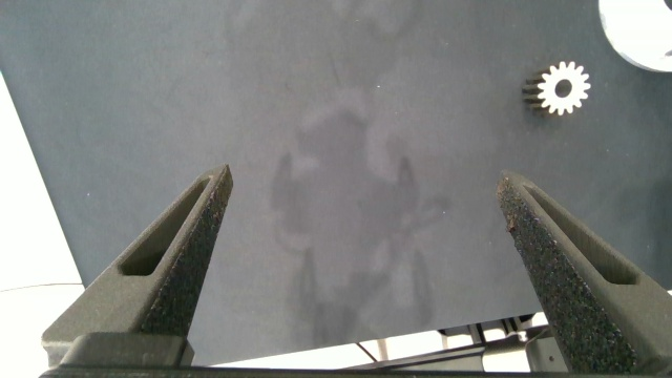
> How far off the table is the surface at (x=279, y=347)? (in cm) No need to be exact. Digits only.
0
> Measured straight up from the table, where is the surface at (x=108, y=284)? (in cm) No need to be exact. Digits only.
25
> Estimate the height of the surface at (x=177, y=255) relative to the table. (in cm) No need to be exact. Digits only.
24
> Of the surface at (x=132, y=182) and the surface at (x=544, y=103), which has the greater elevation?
surface at (x=544, y=103)
